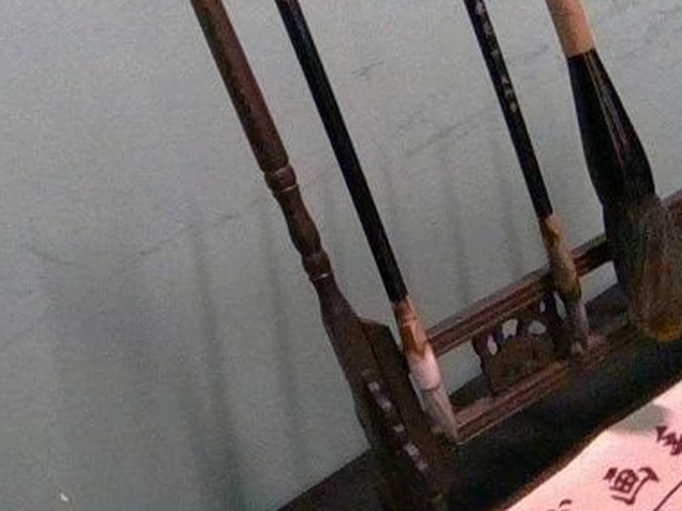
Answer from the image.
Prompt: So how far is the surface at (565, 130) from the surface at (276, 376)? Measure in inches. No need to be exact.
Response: Just about 8 inches.

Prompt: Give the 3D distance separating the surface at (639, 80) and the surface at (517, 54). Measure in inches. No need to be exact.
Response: ~4 inches

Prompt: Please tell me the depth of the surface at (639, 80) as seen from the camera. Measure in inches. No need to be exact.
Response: 17 inches or so.

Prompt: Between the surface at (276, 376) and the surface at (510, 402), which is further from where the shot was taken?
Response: The surface at (276, 376) is further.

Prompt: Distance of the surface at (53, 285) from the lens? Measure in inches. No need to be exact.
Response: That's 12 inches.

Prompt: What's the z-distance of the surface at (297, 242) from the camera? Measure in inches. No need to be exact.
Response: Its depth is about 9 inches.

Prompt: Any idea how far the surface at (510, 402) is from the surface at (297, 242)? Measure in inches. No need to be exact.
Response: The distance is about 4 inches.

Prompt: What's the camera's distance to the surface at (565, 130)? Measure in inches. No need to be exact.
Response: Its depth is about 15 inches.

